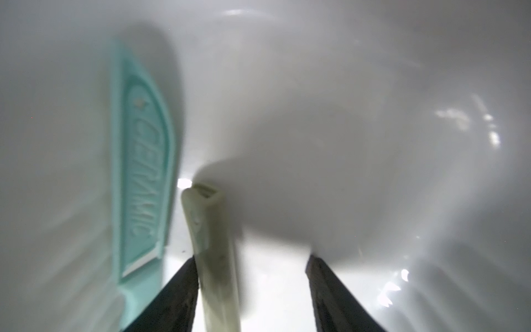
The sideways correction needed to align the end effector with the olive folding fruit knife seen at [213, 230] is 1.9 centimetres left.
